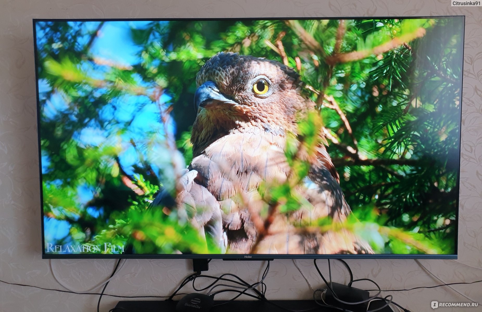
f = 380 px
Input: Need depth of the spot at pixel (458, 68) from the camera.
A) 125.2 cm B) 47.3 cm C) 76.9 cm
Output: A
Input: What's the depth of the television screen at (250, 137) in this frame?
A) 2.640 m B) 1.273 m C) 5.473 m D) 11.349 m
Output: B
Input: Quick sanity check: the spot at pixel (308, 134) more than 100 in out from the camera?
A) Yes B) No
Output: B
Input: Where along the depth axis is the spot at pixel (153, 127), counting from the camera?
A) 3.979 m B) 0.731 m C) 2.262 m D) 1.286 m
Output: D
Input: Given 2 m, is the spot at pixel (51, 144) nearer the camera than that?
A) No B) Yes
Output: B
